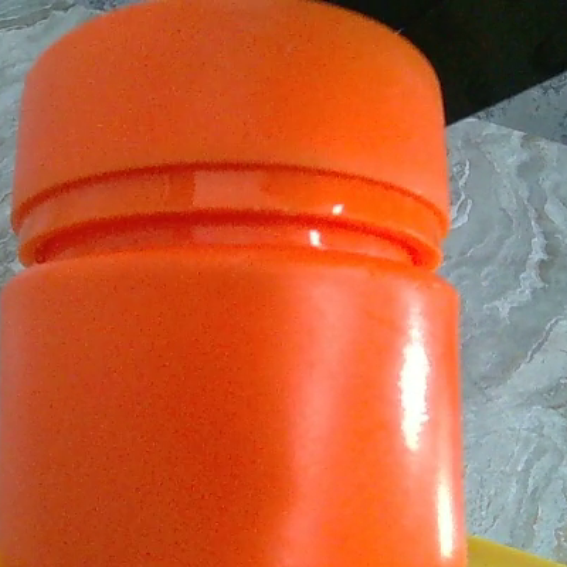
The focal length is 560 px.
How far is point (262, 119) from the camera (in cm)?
5.1
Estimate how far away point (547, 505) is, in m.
0.33
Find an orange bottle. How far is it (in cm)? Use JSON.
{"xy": [228, 499], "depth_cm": 4.8}
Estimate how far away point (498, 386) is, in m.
0.38
